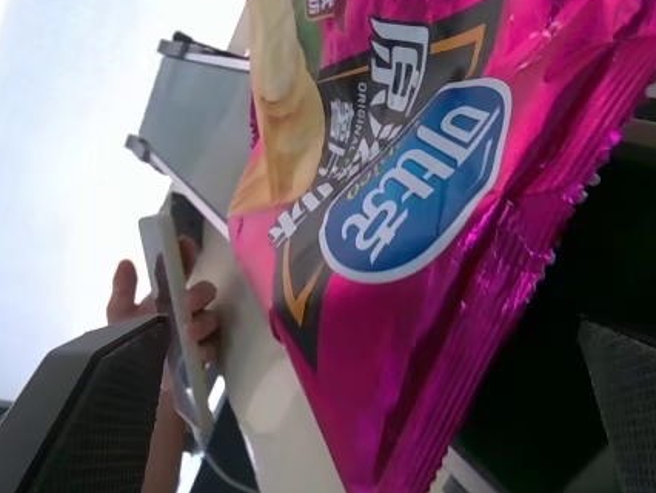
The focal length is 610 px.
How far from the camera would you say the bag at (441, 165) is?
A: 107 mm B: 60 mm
A
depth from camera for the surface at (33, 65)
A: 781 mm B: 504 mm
A
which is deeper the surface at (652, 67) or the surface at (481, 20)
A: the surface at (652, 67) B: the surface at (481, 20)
B
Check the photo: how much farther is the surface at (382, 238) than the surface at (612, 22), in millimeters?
34 mm
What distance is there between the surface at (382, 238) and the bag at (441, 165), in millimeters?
17 mm
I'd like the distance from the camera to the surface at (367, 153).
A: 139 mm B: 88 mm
A
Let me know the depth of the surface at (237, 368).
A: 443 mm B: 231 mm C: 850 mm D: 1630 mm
A
